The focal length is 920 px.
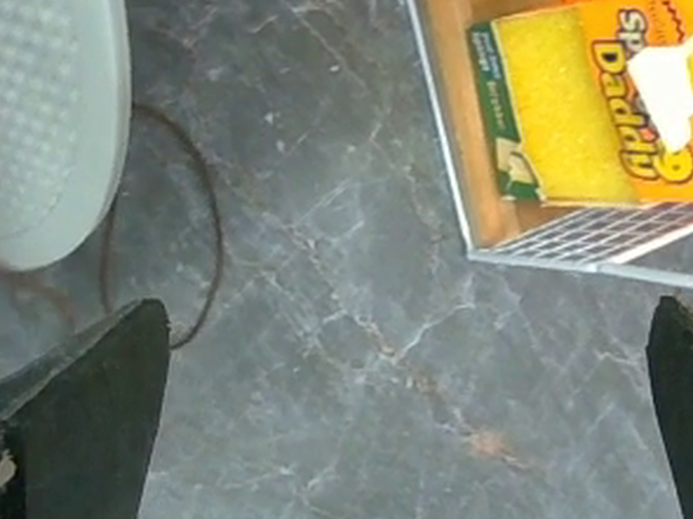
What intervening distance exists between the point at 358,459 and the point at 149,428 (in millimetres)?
228

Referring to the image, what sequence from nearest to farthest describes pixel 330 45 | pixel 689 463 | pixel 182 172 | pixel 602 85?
pixel 689 463, pixel 602 85, pixel 182 172, pixel 330 45

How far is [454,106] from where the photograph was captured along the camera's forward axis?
358 mm

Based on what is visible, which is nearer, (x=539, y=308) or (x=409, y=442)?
(x=409, y=442)

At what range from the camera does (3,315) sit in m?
0.30

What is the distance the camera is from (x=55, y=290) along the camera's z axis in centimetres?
30.4

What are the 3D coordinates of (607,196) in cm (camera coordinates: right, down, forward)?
(9.2, -2.2, 31.6)

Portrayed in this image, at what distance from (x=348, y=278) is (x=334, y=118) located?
6.1 centimetres

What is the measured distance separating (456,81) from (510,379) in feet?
0.43

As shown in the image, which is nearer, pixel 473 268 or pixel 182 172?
pixel 182 172

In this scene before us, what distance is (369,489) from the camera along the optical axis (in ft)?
1.21

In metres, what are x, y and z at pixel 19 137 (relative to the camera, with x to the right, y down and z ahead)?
(-0.056, -0.021, 0.163)

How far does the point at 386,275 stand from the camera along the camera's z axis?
0.36 m

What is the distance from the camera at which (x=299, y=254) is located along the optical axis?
1.130ft

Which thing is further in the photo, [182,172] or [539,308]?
[539,308]

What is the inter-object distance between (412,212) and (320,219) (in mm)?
41

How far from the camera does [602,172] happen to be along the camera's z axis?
12.40 inches

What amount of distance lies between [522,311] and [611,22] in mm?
147

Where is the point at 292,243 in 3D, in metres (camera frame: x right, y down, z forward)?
(-0.019, -0.006, 0.343)

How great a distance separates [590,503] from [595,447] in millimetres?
27

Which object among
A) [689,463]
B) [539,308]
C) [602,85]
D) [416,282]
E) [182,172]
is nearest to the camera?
[689,463]

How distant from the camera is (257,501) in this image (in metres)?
0.34

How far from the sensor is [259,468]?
1.131 feet
